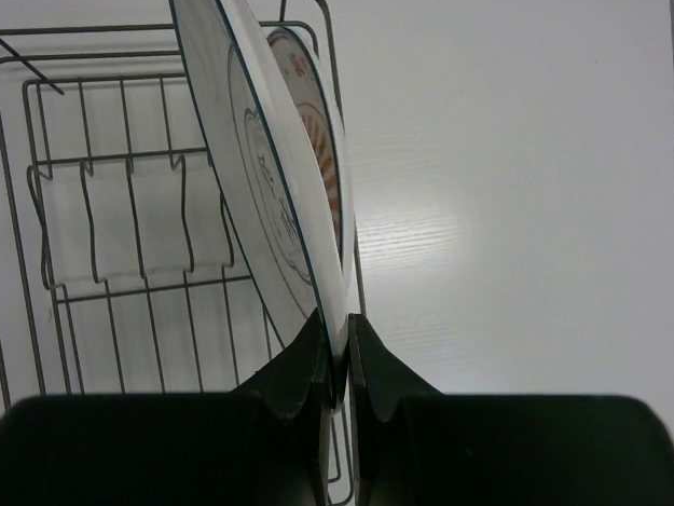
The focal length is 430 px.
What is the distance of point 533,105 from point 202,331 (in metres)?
0.381

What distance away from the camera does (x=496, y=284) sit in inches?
16.28

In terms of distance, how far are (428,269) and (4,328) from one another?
36.6 cm

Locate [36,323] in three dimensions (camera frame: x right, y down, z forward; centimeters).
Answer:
(-24.9, 5.8, 35.1)

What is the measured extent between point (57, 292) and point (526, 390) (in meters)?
0.443

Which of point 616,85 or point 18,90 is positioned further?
point 616,85

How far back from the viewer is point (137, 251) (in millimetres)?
357

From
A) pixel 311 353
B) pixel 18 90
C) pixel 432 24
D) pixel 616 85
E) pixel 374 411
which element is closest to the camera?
pixel 374 411

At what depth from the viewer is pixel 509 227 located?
41.5 cm

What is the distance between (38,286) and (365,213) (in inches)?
11.15

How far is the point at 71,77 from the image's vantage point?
0.349 m

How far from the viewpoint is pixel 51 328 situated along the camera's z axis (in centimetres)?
35.3

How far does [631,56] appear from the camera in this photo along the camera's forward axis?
1.423 feet

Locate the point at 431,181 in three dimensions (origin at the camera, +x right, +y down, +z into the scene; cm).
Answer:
(9.0, -6.7, 40.0)

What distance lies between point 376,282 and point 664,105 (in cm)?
36.5

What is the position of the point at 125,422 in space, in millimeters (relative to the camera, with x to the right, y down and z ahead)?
(-16, 13, 32)

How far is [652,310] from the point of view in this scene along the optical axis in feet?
1.460

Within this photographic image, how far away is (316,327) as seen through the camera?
12.2 cm

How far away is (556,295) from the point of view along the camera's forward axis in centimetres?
42.5

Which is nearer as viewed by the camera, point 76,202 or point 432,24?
point 76,202

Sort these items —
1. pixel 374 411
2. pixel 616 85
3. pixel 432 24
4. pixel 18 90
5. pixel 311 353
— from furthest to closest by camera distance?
pixel 616 85
pixel 432 24
pixel 18 90
pixel 311 353
pixel 374 411

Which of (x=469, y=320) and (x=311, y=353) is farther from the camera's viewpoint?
(x=469, y=320)

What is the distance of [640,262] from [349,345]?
0.458m
